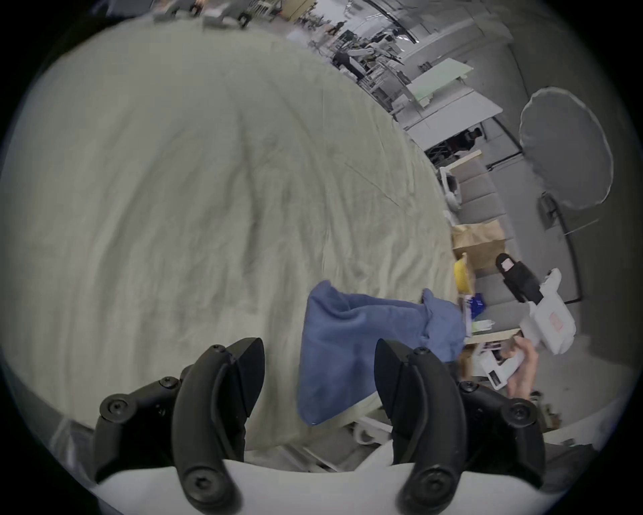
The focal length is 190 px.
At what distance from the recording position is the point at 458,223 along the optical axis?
3.095ft

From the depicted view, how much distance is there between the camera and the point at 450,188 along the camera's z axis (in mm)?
975

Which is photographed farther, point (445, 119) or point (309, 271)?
point (445, 119)

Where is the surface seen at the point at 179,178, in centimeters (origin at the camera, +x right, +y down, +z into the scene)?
(-10.4, -5.9, 10.6)

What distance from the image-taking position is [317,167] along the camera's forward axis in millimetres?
224

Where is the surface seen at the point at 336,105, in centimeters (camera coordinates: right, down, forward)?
(3.3, -34.5, 33.9)

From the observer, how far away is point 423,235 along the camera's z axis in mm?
435

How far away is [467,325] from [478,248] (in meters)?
0.347

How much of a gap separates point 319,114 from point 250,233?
0.276 meters

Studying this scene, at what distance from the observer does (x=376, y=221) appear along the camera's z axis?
284mm

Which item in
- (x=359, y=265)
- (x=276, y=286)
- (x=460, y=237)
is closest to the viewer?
(x=276, y=286)

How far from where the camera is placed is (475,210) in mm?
891

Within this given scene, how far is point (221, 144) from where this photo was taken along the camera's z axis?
13.9 centimetres

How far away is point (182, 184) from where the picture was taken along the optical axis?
10.8 centimetres

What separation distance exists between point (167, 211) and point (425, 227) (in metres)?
0.545

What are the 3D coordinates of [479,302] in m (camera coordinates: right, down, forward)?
(0.810, 0.227, 0.739)

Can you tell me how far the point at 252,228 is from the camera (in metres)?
0.144

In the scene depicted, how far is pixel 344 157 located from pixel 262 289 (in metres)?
0.247

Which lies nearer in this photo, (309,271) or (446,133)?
(309,271)

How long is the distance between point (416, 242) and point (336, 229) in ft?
0.849

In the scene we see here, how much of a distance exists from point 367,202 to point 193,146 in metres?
0.243

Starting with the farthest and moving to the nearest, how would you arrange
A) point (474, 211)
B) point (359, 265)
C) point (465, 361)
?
point (465, 361), point (474, 211), point (359, 265)
